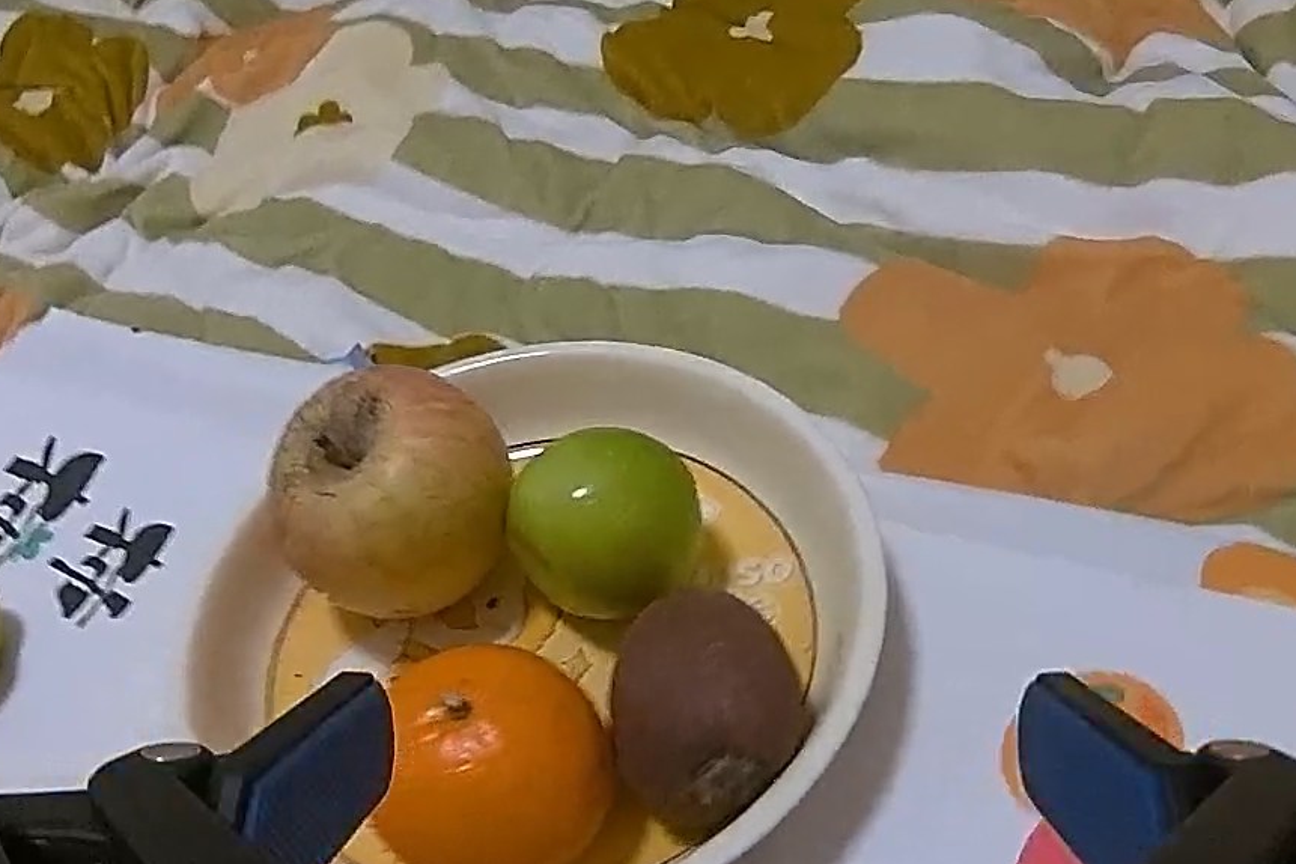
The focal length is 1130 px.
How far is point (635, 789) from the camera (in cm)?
25.0
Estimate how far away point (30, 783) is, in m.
0.307
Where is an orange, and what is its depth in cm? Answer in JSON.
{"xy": [500, 774], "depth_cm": 23.9}
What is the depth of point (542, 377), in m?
0.367
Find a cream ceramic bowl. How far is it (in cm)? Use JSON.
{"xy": [854, 553], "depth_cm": 29.2}
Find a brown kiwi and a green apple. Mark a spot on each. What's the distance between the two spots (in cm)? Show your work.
Brown kiwi: pixel (706, 711), depth ≈ 24.9 cm
Green apple: pixel (605, 523), depth ≈ 29.0 cm
Offset in the image plane ≈ 4.7 cm
Depth offset = 29.0 - 24.9 = 4.1 cm
Total distance = sqrt(offset in the image plane^2 + depth offset^2) = sqrt(4.7^2 + 4.1^2) = 6.2 cm
